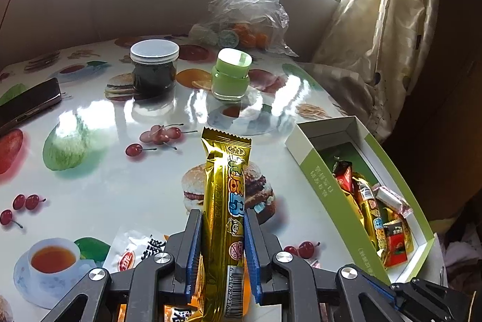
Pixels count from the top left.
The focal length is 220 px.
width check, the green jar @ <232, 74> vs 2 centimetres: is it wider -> Yes.
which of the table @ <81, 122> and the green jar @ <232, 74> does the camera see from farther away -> green jar
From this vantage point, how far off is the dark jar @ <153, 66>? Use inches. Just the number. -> 10.2
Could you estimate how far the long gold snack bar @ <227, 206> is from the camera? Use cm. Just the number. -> 11.1
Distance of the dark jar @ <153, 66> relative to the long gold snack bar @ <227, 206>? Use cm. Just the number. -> 22.9
